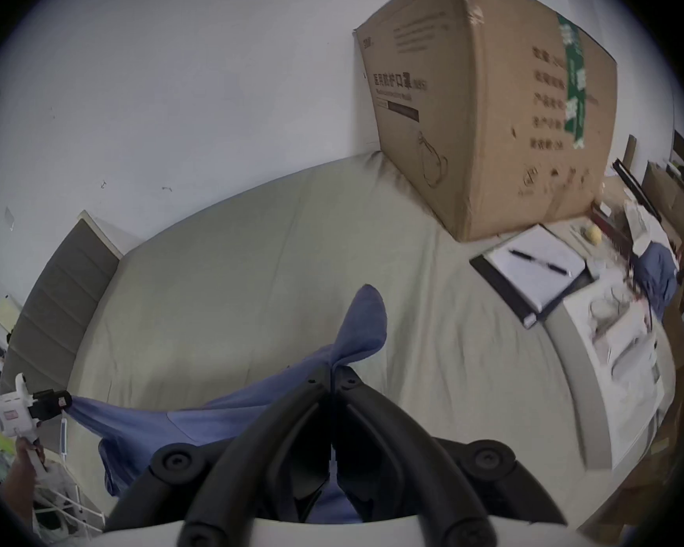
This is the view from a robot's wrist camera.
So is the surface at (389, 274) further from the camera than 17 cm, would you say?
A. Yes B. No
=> A
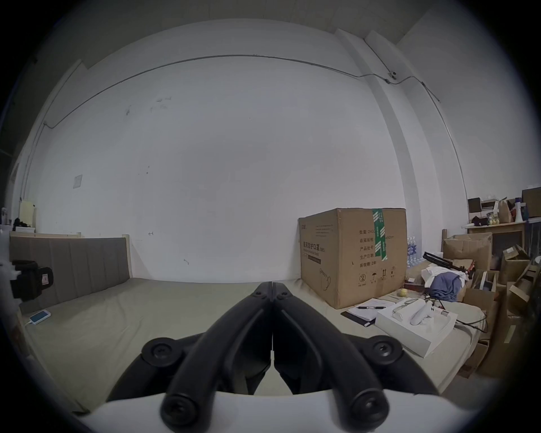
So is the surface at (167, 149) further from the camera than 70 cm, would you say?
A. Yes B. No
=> A
